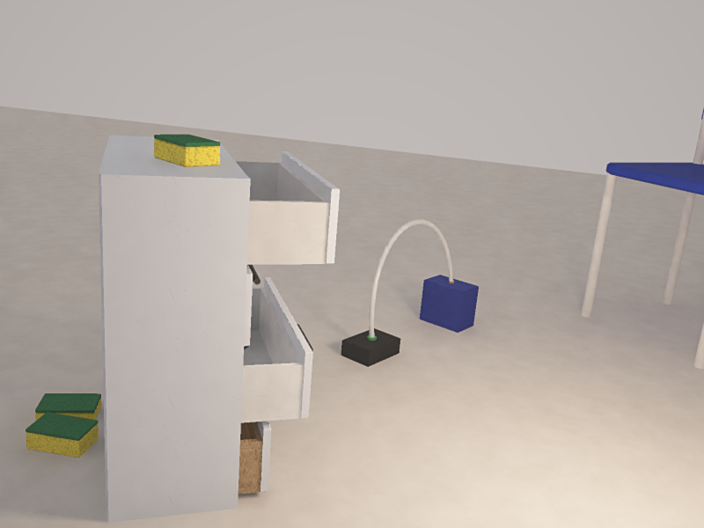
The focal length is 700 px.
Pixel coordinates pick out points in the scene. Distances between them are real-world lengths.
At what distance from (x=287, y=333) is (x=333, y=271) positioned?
45.28 inches

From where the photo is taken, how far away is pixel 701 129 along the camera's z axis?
2126 millimetres

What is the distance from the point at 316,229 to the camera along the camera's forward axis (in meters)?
1.009

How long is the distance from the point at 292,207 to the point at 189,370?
27.5 centimetres

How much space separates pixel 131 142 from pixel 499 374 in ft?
3.199

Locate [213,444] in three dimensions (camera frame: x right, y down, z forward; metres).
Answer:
(-0.207, 0.270, 1.042)

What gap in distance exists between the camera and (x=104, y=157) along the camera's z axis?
39.83 inches

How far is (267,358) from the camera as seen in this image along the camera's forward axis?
1.290 meters

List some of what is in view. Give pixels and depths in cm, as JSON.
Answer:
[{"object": "sponge", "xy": [69, 405], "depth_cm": 129.6}]

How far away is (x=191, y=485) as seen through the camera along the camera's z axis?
105.2cm

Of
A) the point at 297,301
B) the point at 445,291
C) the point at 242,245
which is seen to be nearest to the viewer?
the point at 242,245

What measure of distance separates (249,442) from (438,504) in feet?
1.073

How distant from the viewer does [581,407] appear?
151.6cm

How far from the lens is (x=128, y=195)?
0.902 metres

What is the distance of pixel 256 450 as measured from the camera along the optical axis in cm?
108.8

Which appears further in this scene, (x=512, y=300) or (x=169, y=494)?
(x=512, y=300)

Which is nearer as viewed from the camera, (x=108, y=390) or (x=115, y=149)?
(x=108, y=390)

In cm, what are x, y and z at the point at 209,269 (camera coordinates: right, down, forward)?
(-19.7, 0.8, 96.1)
